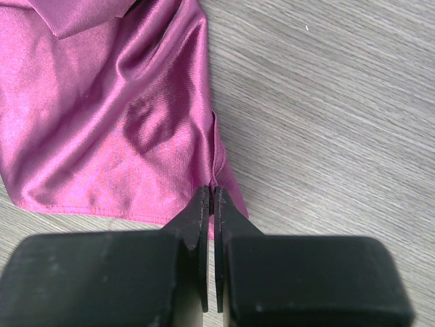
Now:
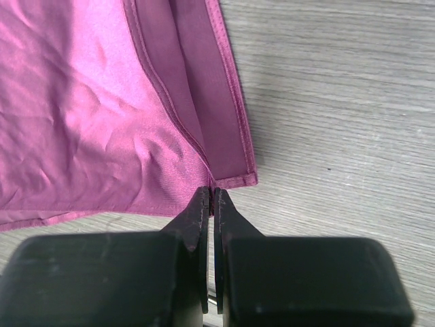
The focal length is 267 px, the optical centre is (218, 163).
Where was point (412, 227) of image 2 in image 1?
out of view
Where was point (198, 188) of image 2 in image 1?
moved
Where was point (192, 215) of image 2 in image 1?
on the gripper
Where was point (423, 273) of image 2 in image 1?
out of view
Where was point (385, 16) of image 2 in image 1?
out of view
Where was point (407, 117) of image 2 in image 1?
out of view
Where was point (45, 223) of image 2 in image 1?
out of view
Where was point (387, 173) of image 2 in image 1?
out of view
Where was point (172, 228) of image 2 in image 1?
on the gripper
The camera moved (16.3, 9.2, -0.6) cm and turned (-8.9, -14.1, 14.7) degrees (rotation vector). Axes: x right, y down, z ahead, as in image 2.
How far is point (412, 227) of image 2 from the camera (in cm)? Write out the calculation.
Same point in image 1: out of view, so can't triangulate
Estimated depth: about 17.3 cm
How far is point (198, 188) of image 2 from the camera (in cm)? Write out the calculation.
Same point in image 1: it moved, so can't triangulate
Estimated depth: about 14.6 cm
